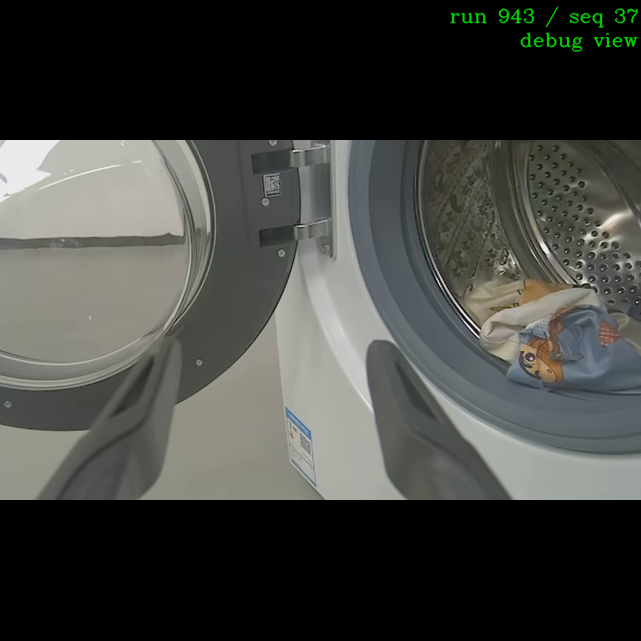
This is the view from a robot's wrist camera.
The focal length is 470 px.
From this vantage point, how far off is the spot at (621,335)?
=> 16.0 in.
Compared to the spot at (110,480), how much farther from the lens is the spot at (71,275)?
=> 13.8 in.
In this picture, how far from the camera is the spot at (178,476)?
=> 30.5 in.
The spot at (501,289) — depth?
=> 20.7 in.
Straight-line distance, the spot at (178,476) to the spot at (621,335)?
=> 25.8 in.
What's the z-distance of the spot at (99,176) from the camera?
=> 15.3 in.
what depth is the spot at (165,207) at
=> 16.7 in.
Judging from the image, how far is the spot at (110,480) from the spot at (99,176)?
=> 15.3 in.
